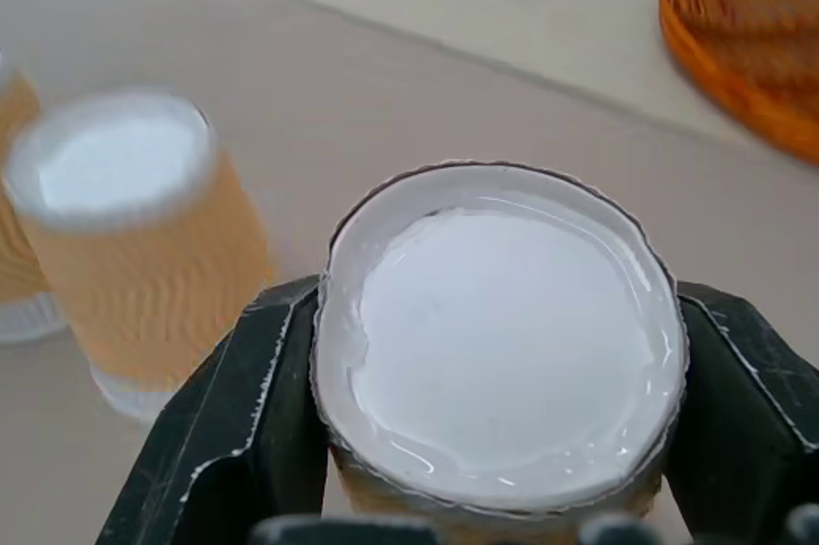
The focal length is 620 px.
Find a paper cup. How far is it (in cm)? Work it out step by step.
Location: (500, 348)
Endpoints: (312, 364), (685, 364)
Size in the image = 685 - 312 = 373 px
Real size ~ 4.6 cm
Depth = focal length * real size / size in the image = 620 * 4.6 / 373 = 7.6 cm
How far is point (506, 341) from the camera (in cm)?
8.1
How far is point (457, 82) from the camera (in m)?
0.33
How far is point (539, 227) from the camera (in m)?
0.09
